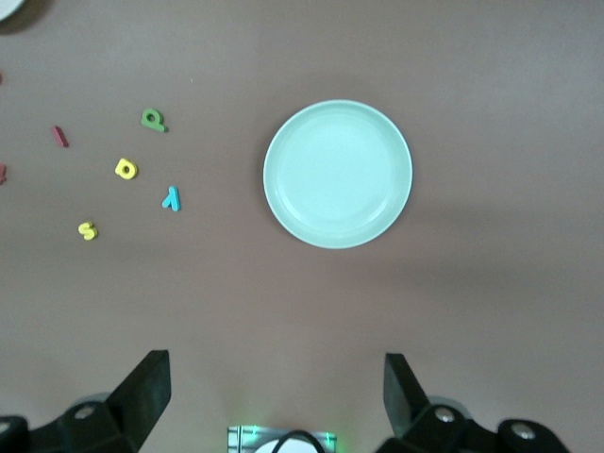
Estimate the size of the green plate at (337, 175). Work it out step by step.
Physical size ≈ 19.9 cm
Opposite edges: (263, 174), (412, 174)
Apparent size = 412 − 263 = 149 px
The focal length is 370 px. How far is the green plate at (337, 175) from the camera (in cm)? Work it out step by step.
Distance = focal length × physical size ÷ apparent size = 370 × 19.9 ÷ 149 = 49.4 cm
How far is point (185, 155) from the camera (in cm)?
50.8
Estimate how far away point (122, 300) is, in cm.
58.3
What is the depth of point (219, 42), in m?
0.462
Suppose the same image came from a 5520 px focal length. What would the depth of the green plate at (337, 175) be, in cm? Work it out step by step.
Distance = focal length × physical size ÷ apparent size = 5520 × 19.9 ÷ 149 = 737.2 cm
